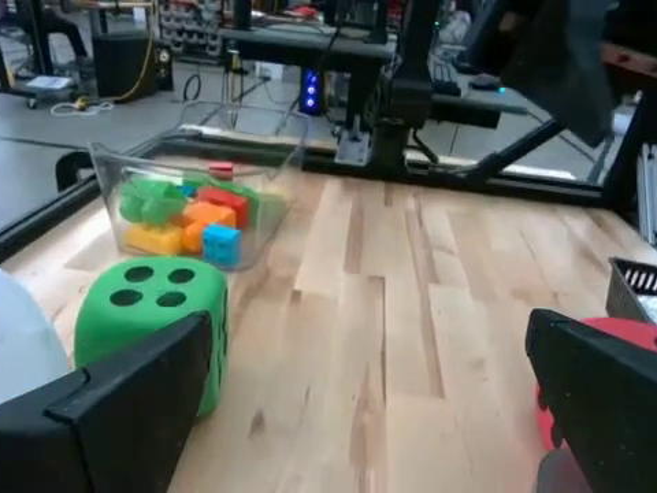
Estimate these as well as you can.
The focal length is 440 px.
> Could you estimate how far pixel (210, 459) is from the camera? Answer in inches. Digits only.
10.3
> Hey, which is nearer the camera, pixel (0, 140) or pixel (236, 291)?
pixel (236, 291)
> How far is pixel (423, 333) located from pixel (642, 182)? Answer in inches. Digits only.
18.7
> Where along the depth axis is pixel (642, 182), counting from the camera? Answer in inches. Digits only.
24.7
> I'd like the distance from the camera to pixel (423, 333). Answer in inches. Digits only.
15.0
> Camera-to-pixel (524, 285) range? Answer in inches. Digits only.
18.4
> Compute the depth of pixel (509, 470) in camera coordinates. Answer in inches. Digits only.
10.6
